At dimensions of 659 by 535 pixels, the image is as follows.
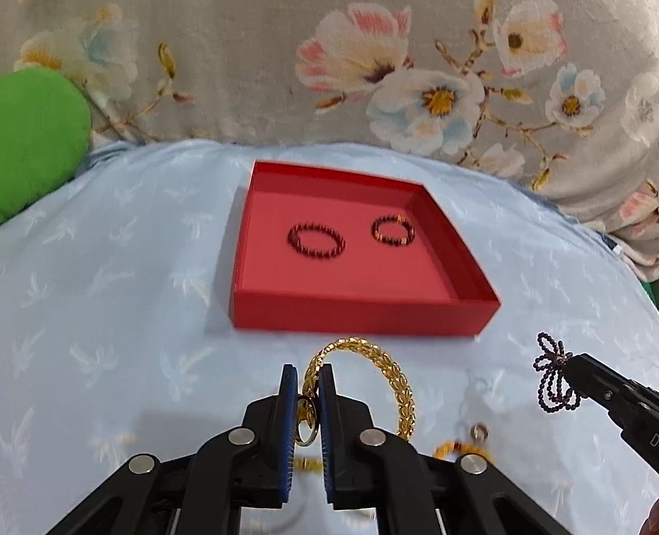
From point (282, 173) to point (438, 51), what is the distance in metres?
0.346

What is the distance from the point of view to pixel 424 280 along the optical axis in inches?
14.18

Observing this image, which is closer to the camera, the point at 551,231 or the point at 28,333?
the point at 28,333

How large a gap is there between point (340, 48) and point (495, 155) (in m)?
0.393

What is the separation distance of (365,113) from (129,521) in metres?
0.613

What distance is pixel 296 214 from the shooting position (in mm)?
408

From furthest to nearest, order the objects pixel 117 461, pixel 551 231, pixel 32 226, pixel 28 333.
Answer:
1. pixel 551 231
2. pixel 32 226
3. pixel 28 333
4. pixel 117 461

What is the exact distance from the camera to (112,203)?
35.2cm

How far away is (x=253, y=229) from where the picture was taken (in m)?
0.368

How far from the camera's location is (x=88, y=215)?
0.325 meters

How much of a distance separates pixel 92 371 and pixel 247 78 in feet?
1.593

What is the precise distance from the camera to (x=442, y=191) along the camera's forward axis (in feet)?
1.670

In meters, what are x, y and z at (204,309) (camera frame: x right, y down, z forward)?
(-0.108, 0.035, 0.265)

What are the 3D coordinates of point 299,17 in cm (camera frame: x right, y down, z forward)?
(-3.8, -38.5, 39.1)

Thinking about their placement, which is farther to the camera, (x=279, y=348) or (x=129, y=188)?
(x=129, y=188)

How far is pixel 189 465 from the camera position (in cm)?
5.7

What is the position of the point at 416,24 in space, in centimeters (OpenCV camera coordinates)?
(14.5, -39.0, 40.4)

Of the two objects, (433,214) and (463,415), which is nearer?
(463,415)

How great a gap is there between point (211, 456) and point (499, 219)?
0.563m

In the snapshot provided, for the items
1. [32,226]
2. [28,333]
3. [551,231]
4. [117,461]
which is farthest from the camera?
[551,231]

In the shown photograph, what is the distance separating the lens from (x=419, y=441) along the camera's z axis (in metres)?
0.214

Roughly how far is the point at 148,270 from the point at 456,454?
0.320 m

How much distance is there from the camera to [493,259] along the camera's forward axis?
43.4 centimetres
